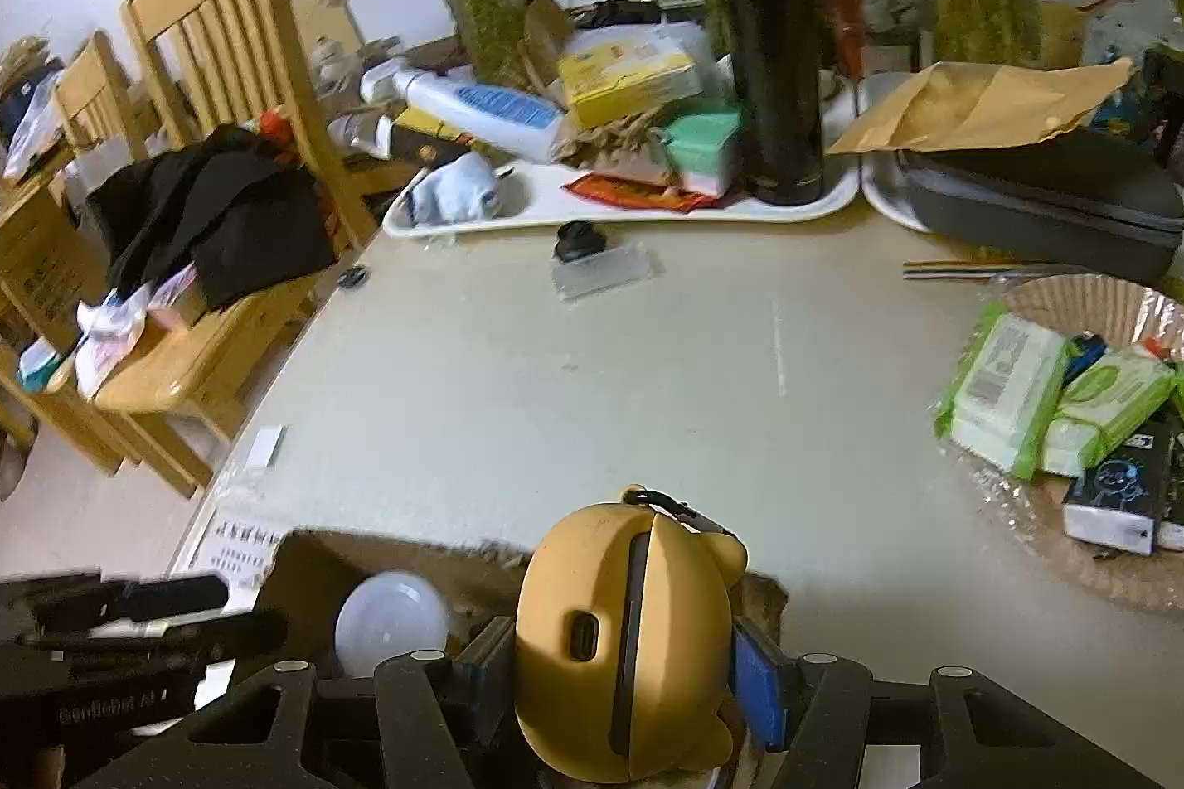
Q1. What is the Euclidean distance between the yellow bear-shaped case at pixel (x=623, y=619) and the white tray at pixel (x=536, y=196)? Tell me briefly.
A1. The distance is about 48.7 cm.

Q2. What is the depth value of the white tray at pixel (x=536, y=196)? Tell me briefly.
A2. It's about 50.9 cm away.

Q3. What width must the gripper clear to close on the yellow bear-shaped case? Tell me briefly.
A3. It's about 4.2 cm across.

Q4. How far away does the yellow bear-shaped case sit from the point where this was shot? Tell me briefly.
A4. Somewhere near 11.7 cm.

